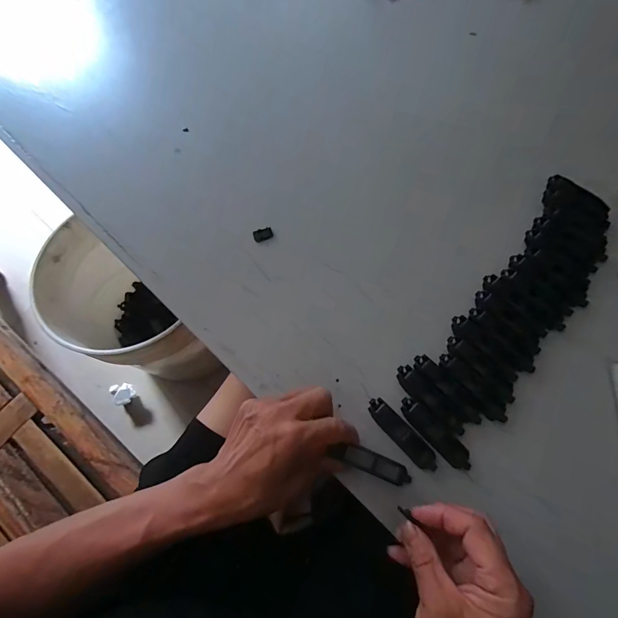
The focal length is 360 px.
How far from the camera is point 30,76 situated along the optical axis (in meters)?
0.45

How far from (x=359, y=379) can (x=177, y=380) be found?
2.258 feet

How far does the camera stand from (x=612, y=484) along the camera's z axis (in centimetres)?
30.9

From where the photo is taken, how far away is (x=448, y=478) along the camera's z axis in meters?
0.31

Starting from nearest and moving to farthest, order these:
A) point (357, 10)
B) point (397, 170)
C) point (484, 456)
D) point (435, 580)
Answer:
point (435, 580) < point (484, 456) < point (397, 170) < point (357, 10)

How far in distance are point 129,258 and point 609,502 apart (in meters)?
0.50

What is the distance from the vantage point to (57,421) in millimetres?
590

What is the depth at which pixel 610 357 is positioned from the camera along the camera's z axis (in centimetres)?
33.5

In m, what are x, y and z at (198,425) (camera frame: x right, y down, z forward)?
(-0.134, 0.141, 0.437)

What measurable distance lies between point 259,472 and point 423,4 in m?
0.63

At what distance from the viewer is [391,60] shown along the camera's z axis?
0.51m

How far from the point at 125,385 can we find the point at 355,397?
0.72 metres

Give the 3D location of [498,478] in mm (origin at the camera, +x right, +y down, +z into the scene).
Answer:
(167, 150, 319)

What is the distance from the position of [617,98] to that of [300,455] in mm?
847

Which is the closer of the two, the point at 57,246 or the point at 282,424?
the point at 282,424

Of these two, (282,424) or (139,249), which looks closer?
(282,424)

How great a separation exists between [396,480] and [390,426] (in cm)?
4.5

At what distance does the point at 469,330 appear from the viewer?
335mm

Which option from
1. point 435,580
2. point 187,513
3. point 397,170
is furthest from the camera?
point 397,170

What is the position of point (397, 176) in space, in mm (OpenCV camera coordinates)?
(114, -171, 463)

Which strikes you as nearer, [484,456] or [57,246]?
[484,456]

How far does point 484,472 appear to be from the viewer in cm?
31.6

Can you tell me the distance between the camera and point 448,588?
0.23 m
